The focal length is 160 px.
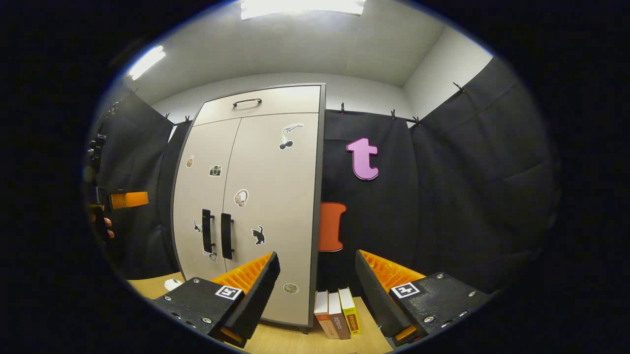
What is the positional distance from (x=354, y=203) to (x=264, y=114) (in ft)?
2.142

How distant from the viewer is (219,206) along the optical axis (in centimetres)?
39.4

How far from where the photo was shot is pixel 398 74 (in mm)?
1564

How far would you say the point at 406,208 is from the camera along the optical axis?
80.0cm

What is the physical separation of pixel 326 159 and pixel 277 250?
647mm

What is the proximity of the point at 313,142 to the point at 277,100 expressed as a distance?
9.67 inches

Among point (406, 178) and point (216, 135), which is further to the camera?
point (406, 178)

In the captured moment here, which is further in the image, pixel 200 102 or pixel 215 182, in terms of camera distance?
pixel 200 102

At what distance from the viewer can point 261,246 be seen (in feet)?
1.189

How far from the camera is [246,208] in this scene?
38.7 cm

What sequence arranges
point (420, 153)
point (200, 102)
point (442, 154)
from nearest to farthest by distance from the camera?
point (442, 154) < point (420, 153) < point (200, 102)

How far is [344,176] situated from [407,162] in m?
0.442

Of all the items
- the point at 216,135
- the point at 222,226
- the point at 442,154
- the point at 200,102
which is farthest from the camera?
the point at 200,102

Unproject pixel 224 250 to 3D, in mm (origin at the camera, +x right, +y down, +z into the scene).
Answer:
(-247, 211, 332)

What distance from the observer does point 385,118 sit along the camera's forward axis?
1018 millimetres

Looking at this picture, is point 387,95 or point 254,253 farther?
point 387,95

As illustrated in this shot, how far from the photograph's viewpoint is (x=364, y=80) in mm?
1753

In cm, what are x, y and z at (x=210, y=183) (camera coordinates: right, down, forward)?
(-33.1, 0.8, 41.3)

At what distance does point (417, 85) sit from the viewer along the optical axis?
1370 millimetres

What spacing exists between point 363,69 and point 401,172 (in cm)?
192.8

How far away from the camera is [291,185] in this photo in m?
0.393

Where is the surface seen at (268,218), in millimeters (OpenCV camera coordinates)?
(-120, 108, 378)

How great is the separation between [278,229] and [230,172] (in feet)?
0.770
